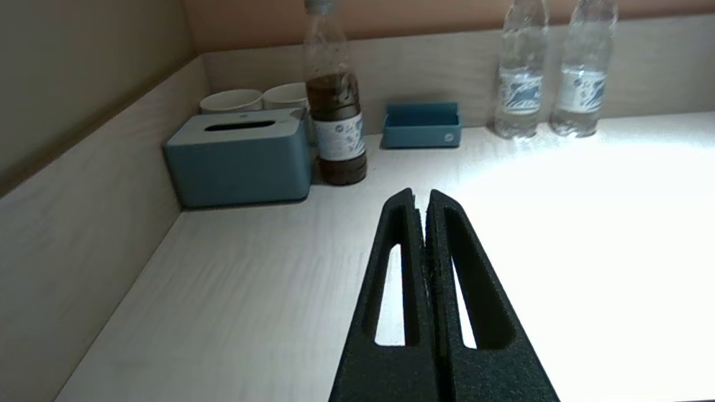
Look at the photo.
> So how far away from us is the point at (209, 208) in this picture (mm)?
604
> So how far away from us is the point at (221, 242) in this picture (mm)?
531
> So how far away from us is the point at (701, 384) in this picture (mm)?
311
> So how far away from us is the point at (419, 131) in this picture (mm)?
687
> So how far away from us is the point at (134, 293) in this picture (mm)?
468
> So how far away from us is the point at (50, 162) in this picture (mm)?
381
